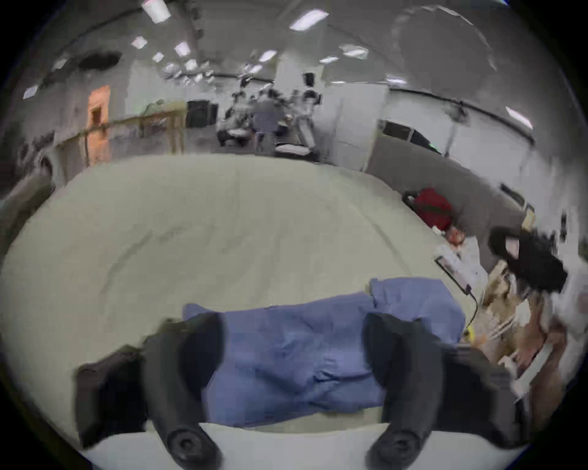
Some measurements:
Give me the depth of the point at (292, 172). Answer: 82 cm
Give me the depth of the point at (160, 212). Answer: 34 cm
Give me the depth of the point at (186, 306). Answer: 19 cm
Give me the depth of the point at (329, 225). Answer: 45 cm
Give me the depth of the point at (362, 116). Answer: 238 cm
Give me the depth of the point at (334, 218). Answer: 50 cm
